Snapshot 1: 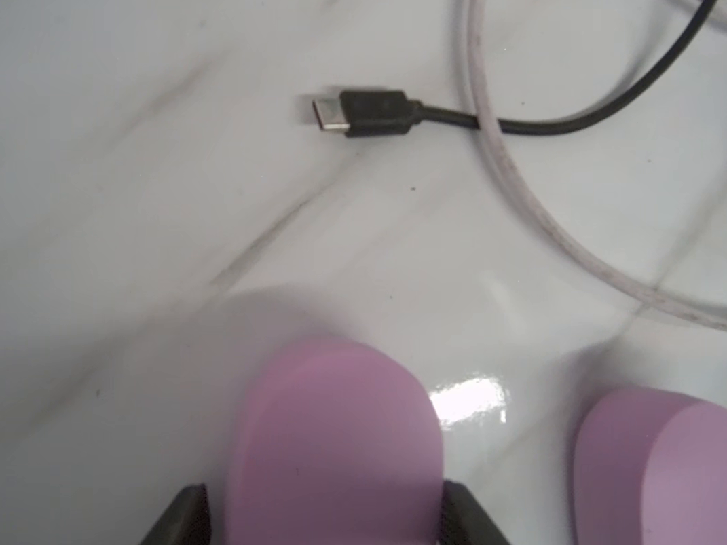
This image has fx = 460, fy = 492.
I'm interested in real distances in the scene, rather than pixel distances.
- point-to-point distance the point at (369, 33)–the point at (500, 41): 0.038 meters
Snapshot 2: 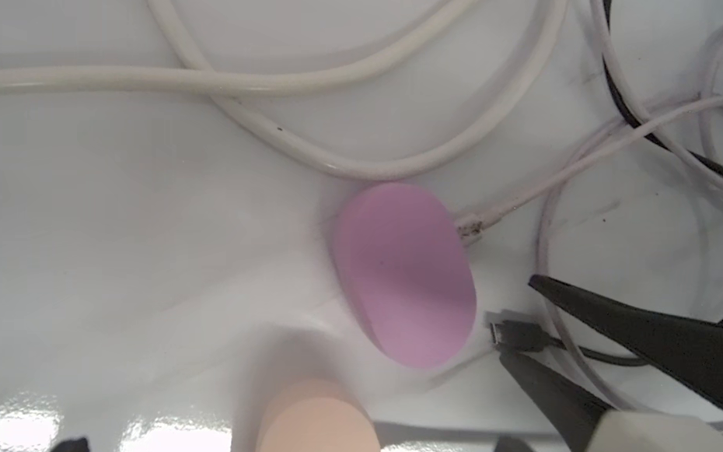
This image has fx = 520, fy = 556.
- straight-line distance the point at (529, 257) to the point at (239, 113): 0.129 meters
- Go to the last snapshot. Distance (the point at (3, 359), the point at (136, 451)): 0.051 meters
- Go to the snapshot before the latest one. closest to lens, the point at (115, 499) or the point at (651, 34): the point at (115, 499)
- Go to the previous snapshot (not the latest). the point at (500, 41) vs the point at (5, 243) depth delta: 0.040 meters
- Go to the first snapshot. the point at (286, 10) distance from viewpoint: 0.101 meters
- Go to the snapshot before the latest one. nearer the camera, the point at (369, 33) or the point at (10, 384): the point at (10, 384)
